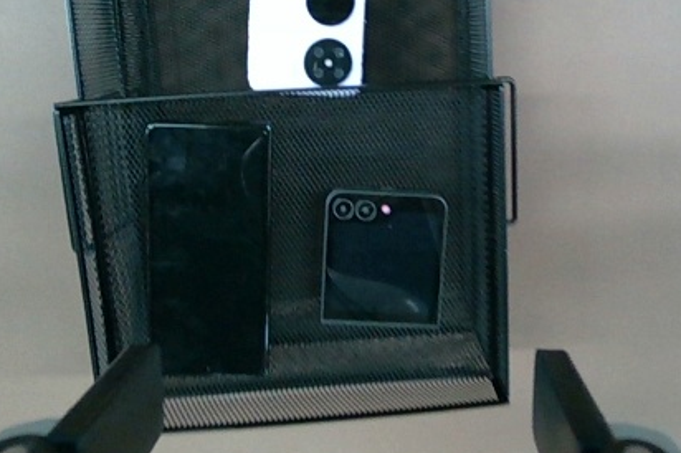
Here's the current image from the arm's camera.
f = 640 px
**Question:** Still short of the phone located at [210, 171] after the jaws advance 93 mm straight ahead?
**Answer:** Yes.

**Question:** How far to the side of the end effector does the phone located at [210, 171] lie?
**Answer:** Around 93 mm left.

